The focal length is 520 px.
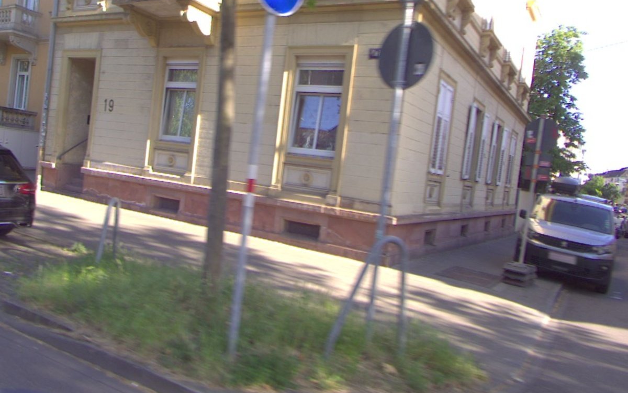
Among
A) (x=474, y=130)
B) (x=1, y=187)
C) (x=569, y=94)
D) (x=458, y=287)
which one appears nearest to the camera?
(x=1, y=187)

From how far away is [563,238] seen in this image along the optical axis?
10844 millimetres

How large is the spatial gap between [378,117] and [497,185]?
10336 millimetres

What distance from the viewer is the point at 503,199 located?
19984 mm

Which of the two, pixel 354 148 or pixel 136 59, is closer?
pixel 354 148

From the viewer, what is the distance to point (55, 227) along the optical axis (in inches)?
340

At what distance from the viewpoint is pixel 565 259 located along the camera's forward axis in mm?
10715

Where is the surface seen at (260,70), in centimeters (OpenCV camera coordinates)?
(-111, -250, 1054)

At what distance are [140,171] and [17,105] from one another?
12695 millimetres

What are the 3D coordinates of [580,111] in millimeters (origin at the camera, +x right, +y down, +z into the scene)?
(12918, -4025, 26635)

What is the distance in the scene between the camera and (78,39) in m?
13.0

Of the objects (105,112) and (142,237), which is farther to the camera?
(105,112)

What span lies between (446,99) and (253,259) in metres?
5.87

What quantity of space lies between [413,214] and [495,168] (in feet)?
29.7

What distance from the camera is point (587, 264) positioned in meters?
10.6

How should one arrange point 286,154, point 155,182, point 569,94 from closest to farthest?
1. point 286,154
2. point 155,182
3. point 569,94

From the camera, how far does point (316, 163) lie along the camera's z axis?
33.0 ft

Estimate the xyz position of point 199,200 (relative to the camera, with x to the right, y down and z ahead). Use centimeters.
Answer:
(-254, 10, 1121)

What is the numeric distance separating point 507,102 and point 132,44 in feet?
41.0

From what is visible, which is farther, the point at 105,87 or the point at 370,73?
the point at 105,87

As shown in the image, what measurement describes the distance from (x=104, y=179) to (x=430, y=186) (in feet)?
25.8

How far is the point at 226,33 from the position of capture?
452 cm

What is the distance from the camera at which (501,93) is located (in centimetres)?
1661
